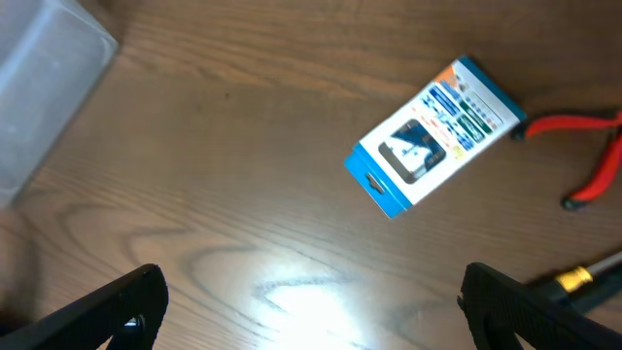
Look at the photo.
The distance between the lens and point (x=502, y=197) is 28.5 cm.
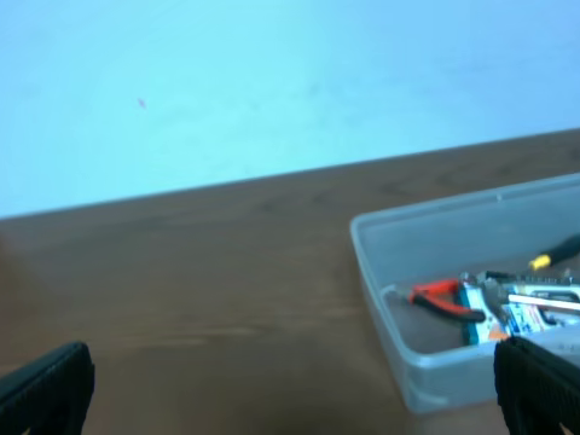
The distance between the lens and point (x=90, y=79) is 60.4 cm.
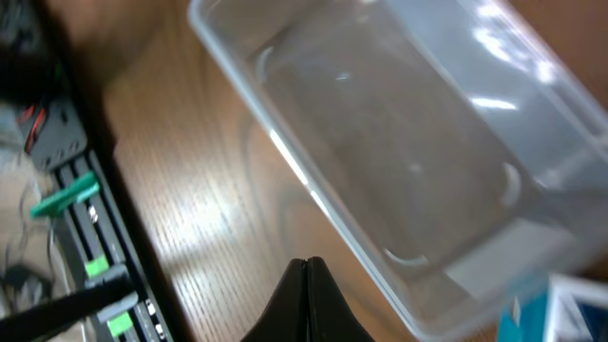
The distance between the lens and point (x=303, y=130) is 32.5 cm.
